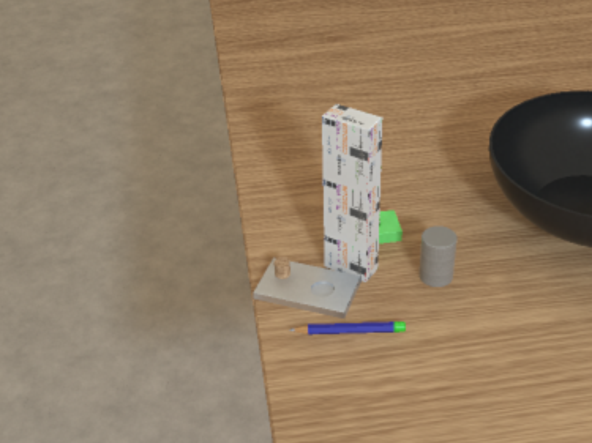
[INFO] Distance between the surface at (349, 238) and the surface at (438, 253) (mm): 92
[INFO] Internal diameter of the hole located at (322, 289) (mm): 25
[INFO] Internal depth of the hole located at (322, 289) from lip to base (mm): 3
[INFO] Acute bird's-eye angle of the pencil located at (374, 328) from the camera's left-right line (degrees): 0
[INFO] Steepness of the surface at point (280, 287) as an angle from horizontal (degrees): 0
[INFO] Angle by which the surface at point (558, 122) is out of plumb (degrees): 29
